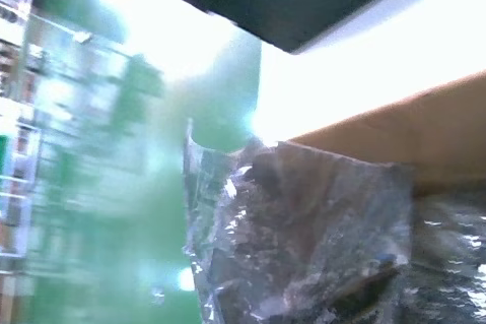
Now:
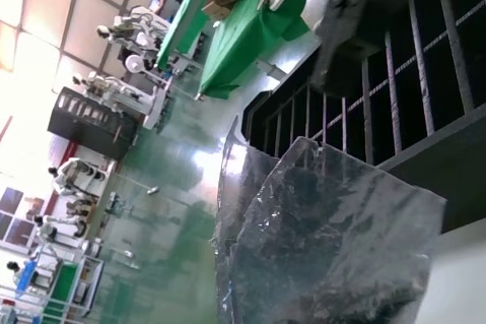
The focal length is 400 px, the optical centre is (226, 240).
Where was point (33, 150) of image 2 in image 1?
out of view
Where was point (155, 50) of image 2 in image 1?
out of view
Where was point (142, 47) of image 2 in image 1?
out of view
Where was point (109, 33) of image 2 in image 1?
out of view
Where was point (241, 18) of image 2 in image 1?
out of view
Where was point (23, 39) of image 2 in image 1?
out of view
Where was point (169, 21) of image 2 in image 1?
out of view
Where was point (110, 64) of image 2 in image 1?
out of view
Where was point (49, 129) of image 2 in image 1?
out of view
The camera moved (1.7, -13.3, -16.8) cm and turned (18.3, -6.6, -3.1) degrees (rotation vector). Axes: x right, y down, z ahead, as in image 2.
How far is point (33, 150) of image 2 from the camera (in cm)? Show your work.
Same point in image 1: out of view, so can't triangulate
Depth ≈ 713.8 cm
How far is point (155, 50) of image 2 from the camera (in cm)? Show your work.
Same point in image 1: out of view, so can't triangulate
Depth ≈ 578.4 cm
